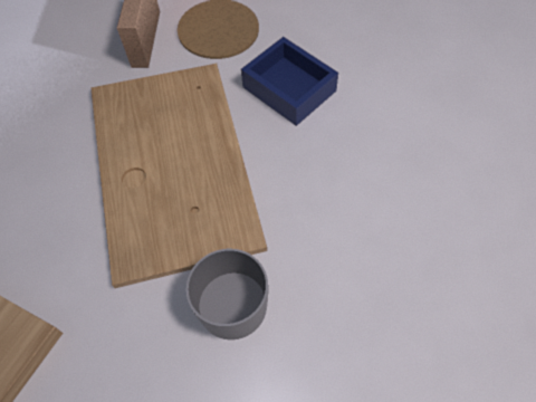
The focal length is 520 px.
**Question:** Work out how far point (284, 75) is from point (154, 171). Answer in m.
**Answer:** 0.166

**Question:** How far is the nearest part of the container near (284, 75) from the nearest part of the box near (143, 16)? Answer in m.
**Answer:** 0.102

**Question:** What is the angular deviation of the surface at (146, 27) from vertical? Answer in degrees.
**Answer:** 0

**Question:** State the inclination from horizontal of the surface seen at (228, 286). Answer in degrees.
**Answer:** 0

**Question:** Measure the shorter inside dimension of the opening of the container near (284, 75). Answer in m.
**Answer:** 0.049

